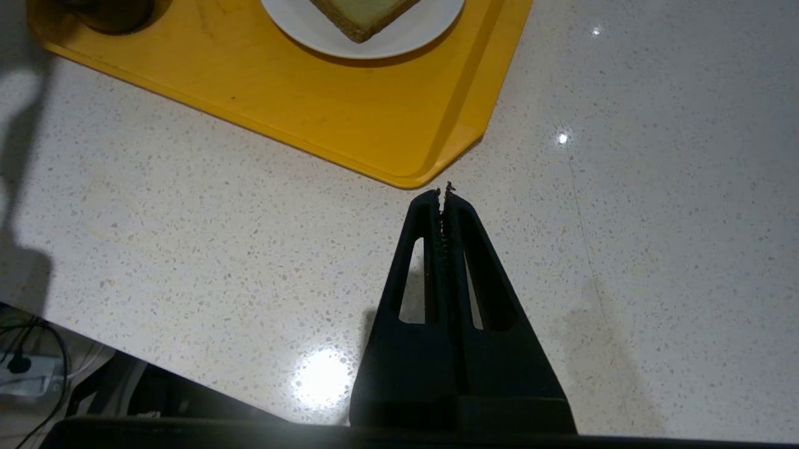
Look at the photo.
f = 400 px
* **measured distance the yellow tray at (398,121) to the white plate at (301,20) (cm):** 12.8
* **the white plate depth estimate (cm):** 35.6
